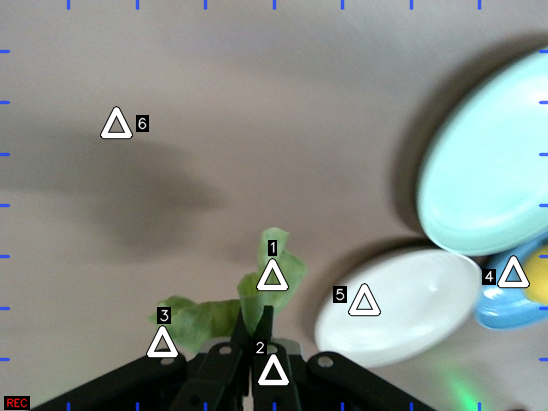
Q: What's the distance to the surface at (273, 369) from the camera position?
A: 10.8 centimeters.
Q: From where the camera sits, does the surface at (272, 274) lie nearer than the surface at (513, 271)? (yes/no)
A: Yes.
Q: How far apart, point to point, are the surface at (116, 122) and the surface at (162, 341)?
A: 23.7 centimeters.
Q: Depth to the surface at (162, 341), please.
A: 34.8 centimeters.
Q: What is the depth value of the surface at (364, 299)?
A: 36.0 centimeters.
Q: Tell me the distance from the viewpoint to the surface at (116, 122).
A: 21.5 centimeters.
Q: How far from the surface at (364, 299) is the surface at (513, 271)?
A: 19.8 centimeters.
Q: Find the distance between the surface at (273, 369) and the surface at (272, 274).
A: 4.5 centimeters.
